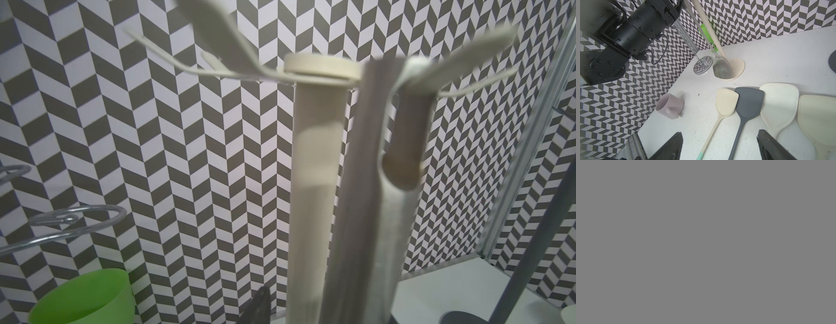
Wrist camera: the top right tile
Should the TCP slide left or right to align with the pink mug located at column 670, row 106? To center on the pink mug located at column 670, row 106, the arm must translate left.
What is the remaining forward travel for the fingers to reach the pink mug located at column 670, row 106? In the gripper's forward direction, the gap from the tips to the pink mug located at column 670, row 106 measures 253 mm.
